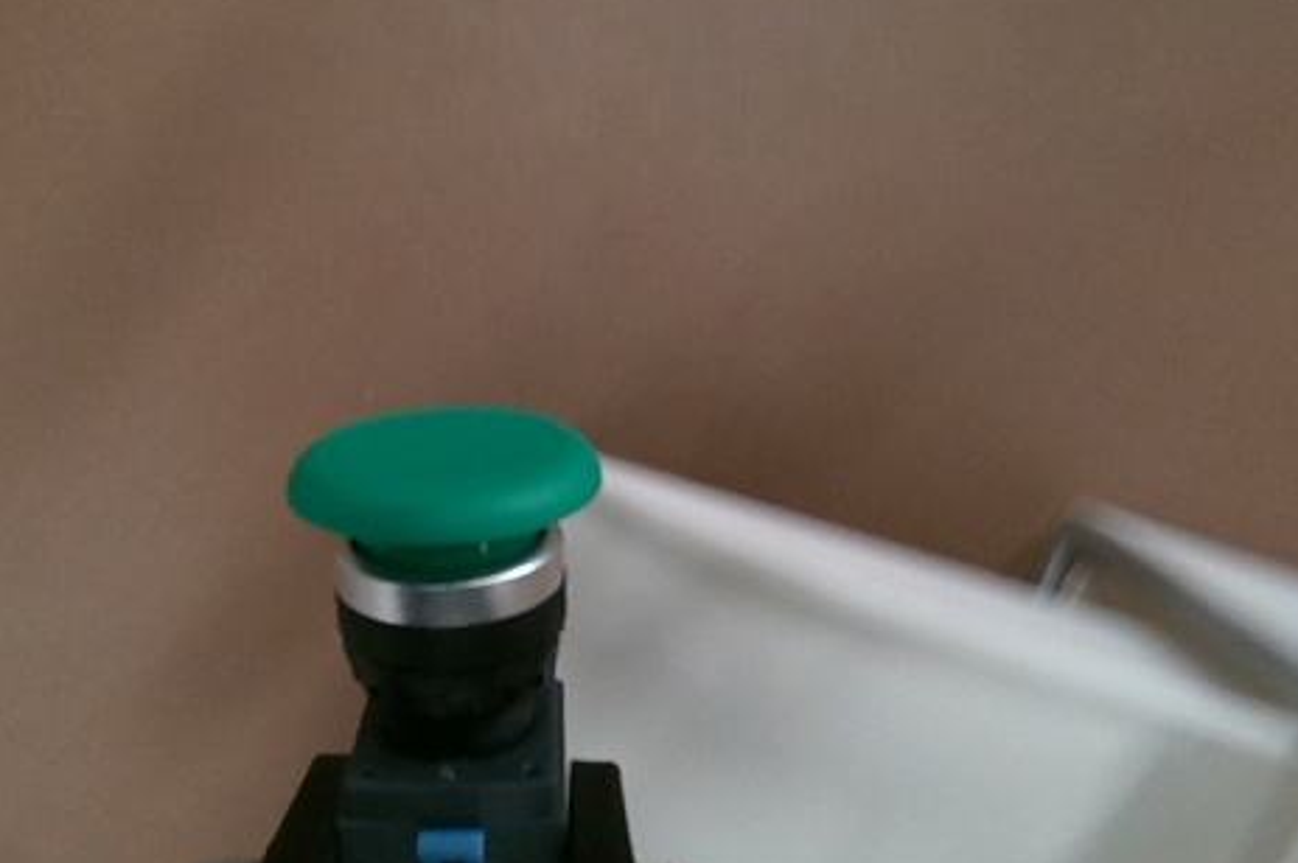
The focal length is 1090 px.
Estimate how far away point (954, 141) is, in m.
0.330
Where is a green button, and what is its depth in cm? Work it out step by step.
Pixel: (444, 497)
Endpoints: (297, 515), (597, 472)
Apparent size = sqrt((597 - 297)^2 + (515 - 472)^2) = 303 px
Real size ≈ 3.8 cm
Depth = focal length * real size / apparent size = 1090 * 3.8 / 303 = 13.7 cm
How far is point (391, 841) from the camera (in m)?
0.134
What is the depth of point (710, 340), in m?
0.349
